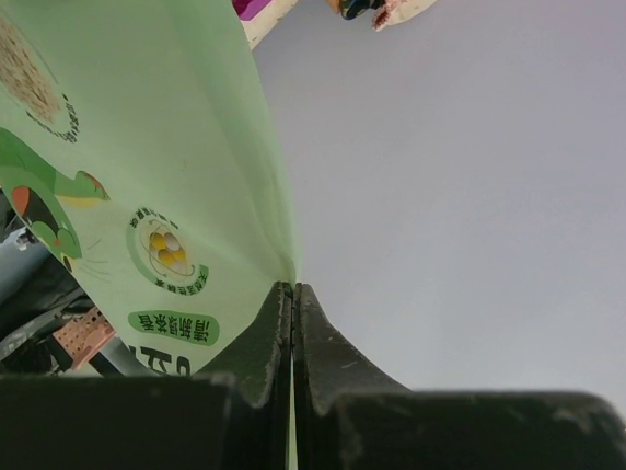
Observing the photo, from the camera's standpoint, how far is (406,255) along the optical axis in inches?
33.60

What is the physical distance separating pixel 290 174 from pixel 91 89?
26.84 inches

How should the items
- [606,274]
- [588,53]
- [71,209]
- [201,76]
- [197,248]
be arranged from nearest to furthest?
[201,76], [197,248], [71,209], [588,53], [606,274]

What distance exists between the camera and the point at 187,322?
18.4 cm

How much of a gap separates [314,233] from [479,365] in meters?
0.39

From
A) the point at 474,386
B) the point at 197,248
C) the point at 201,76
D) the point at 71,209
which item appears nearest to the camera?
the point at 201,76

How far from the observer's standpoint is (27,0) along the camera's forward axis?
0.17 m

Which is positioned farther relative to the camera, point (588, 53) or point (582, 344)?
point (582, 344)

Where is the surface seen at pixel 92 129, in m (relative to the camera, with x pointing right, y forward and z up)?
(-0.084, 0.175, 0.040)

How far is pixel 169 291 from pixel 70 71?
3.56 inches

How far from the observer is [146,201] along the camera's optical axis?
0.568ft

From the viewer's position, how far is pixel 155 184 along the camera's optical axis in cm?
16.8

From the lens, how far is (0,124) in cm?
21.8

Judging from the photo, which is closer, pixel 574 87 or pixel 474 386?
pixel 574 87

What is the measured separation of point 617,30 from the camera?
689mm

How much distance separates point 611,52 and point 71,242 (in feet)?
2.56

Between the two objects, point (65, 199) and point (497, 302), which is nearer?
point (65, 199)

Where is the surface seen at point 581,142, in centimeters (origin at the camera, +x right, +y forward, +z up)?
(41.5, 74.4, 14.2)

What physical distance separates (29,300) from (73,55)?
0.71m

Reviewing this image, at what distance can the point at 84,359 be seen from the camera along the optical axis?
1.03 metres

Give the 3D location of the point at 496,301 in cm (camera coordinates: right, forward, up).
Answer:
(32.2, 84.7, -11.8)

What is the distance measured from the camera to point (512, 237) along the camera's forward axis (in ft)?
2.65

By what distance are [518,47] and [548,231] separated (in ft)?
0.98
